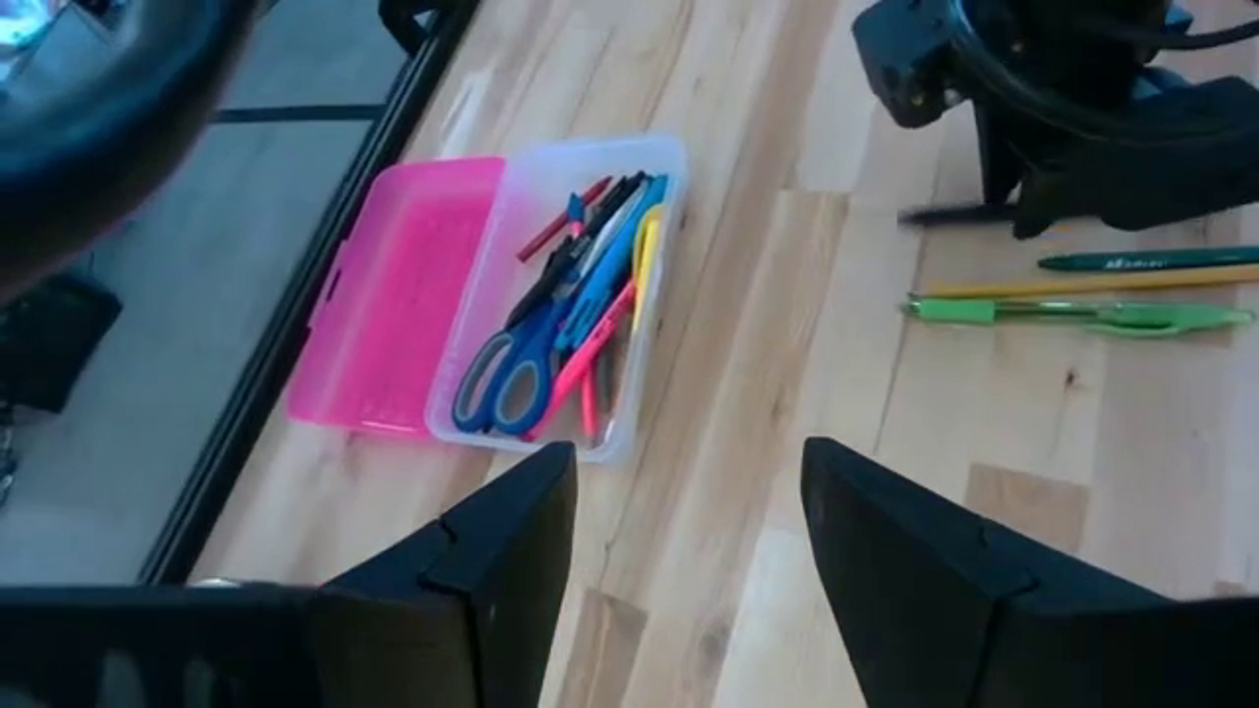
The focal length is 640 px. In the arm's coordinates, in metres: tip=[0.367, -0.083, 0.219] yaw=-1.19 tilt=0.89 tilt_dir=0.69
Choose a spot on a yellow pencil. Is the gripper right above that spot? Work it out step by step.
Yellow pencil: pixel (1230, 274)
Going straight down, the gripper lands at: (824, 611)
Offset right in the picture ≈ 0.198 m
Offset up in the picture ≈ 0.134 m
Picture right, in the arm's axes = (cos(yaw), sin(yaw)) = (cos(-1.19), sin(-1.19)) = (0.372, -0.928)
Picture up, in the arm's axes = (-sin(yaw), cos(yaw)) = (0.928, 0.372)
Move = offset right × picture right + offset up × picture up = 0.198 × (0.372, -0.928) + 0.134 × (0.928, 0.372) = (0.198, -0.134) m
Target = tip + move = (0.367, -0.083) + (0.198, -0.134) = (0.565, -0.217) m
Length of the move = √(0.198² + (-0.134)²) = 0.239 m
Lined up (within 0.02 m)? 0.239 ≥ 0.02, so no
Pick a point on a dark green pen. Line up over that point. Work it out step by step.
Dark green pen: pixel (1122, 262)
Going straight down, the gripper lands at: (824, 611)
Offset right in the picture ≈ 0.162 m
Offset up in the picture ≈ 0.149 m
Picture right, in the arm's axes = (cos(yaw), sin(yaw)) = (cos(-1.19), sin(-1.19)) = (0.372, -0.928)
Picture up, in the arm's axes = (-sin(yaw), cos(yaw)) = (0.928, 0.372)
Move = offset right × picture right + offset up × picture up = 0.162 × (0.372, -0.928) + 0.149 × (0.928, 0.372) = (0.199, -0.095) m
Target = tip + move = (0.367, -0.083) + (0.199, -0.095) = (0.566, -0.178) m
Length of the move = √(0.199² + (-0.095)²) = 0.221 m
Lined up before moving (within 0.02 m)? 0.221 ≥ 0.02, so no
